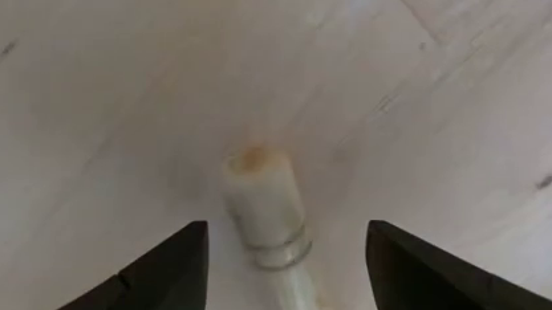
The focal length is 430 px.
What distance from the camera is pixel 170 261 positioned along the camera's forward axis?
7.8cm

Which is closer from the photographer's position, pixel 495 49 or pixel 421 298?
pixel 421 298

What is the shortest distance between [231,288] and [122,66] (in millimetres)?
74

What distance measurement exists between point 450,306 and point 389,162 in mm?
57

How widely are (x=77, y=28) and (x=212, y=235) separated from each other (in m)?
0.06

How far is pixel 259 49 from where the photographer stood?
100 millimetres

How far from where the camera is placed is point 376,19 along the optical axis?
10.2 centimetres

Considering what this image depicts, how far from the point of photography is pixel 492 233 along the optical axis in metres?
0.14

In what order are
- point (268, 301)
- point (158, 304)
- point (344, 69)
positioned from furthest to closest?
1. point (268, 301)
2. point (344, 69)
3. point (158, 304)

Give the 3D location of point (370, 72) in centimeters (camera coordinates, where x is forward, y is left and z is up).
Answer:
(10.8, -2.3, 2.1)

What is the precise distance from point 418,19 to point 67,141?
9.0 cm

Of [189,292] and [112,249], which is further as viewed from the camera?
[112,249]

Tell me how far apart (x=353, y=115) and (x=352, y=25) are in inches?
0.91

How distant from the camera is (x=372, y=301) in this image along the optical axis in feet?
0.49

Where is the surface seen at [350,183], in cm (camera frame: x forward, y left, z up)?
(12.3, -2.1, -0.8)

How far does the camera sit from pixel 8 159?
0.10 m

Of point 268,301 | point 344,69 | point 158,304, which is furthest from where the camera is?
point 268,301

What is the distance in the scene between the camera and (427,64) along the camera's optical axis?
11.1 centimetres

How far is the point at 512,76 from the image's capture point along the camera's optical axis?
0.12 m

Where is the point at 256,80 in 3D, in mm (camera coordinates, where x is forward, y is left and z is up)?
(104, 5, 18)

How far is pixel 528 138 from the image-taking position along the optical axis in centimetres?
12.8

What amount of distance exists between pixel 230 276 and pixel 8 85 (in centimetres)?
7.9
